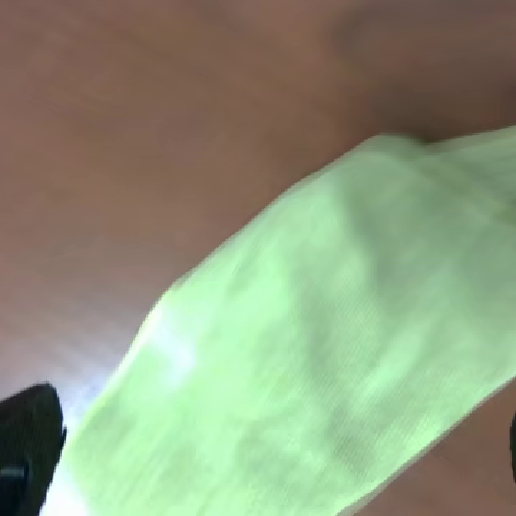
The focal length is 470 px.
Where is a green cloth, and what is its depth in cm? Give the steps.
Position in the image: (394, 288)
Edges: (255, 220), (436, 440)
Size in the image = √((436 − 255)² + (440 − 220)²) = 285 px
Real size ≈ 14.7 cm
Depth = focal length × real size ÷ size in the image = 470 × 14.7 ÷ 285 = 24.2 cm
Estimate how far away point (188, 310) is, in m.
0.249
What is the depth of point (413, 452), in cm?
23.7
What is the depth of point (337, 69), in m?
0.250
